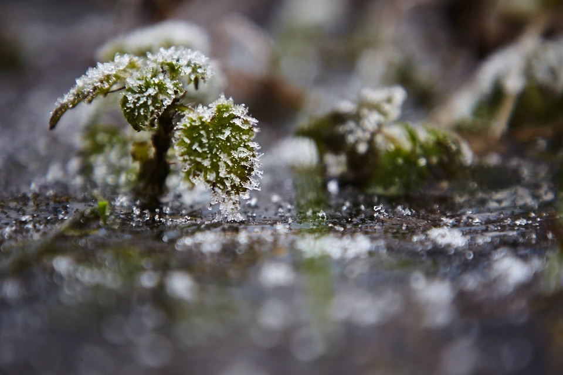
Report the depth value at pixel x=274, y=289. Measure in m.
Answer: 0.073 m
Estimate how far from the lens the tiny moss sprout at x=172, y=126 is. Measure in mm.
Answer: 92 mm
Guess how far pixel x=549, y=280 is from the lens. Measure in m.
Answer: 0.074 m
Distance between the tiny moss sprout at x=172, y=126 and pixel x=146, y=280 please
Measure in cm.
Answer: 2.7 cm
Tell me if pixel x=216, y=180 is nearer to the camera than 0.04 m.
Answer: No
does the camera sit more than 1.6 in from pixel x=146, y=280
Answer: Yes
